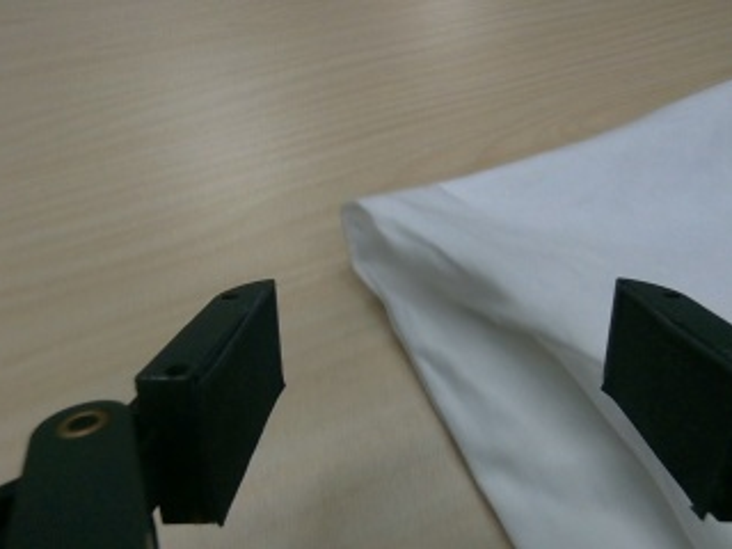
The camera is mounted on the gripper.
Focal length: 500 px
What's the depth of pixel (451, 124) in this frame in cm? Number only.
23.7
Roughly how far is pixel (611, 72) from pixel (691, 291) in the actual scene in cm? Number only.
15.6
How far is pixel (456, 163) from me, looking through this camera in cm? Number only.
21.7
